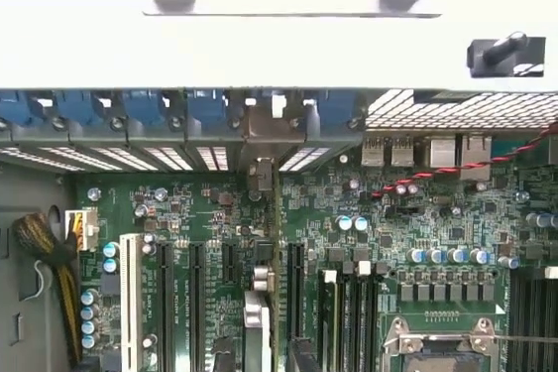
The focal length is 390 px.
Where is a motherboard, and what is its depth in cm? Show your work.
Position in the image: (391, 275)
Edge pixels: (82, 327), (513, 276)
Size in the image = √((513 − 82)² + (327 − 276)²) = 434 px
Physical size ≈ 27.4 cm
Distance from the camera = focal length × physical size ÷ size in the image = 390 × 27.4 ÷ 434 = 24.6 cm
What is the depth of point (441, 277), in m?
0.247
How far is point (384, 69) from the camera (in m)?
0.094
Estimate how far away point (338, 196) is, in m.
0.245
